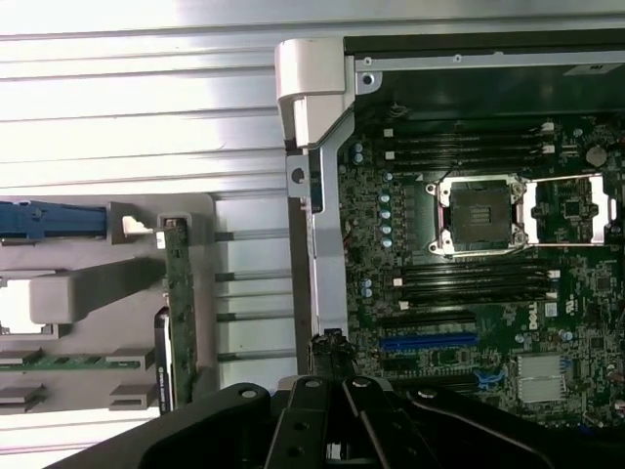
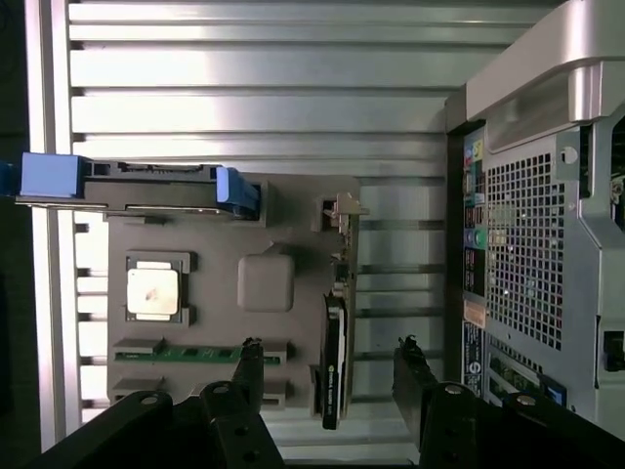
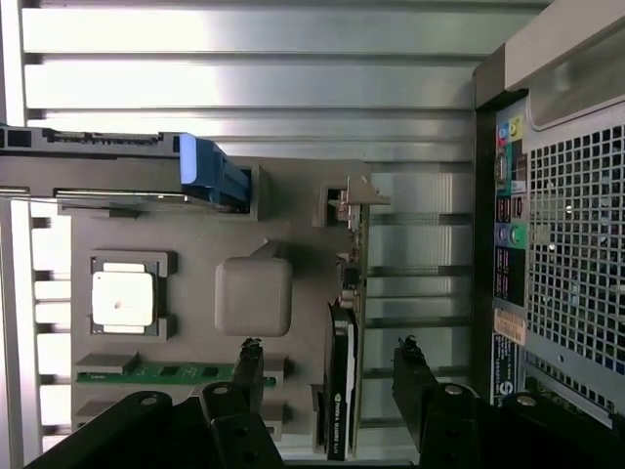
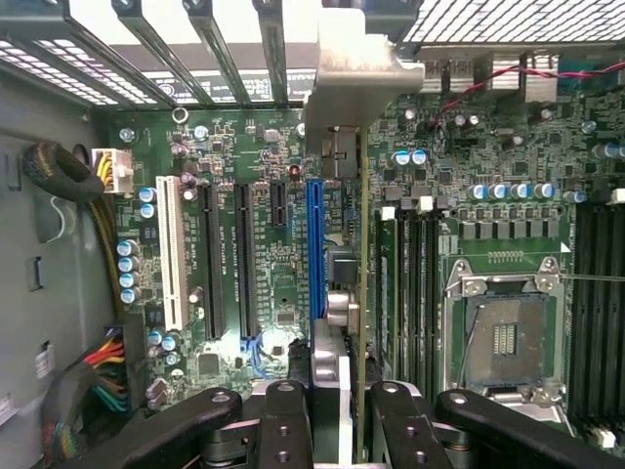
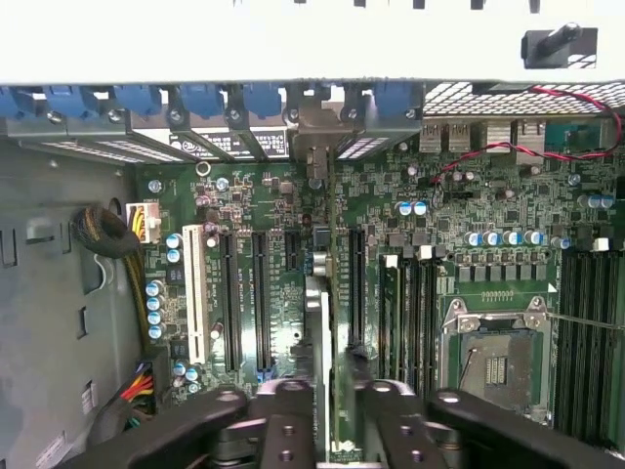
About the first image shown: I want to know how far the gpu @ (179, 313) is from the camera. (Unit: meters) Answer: 0.312
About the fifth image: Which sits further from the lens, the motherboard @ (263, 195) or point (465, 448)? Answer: motherboard @ (263, 195)
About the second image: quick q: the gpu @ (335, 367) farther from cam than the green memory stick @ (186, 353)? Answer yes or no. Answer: no
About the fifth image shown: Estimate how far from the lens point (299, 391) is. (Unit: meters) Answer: 0.108
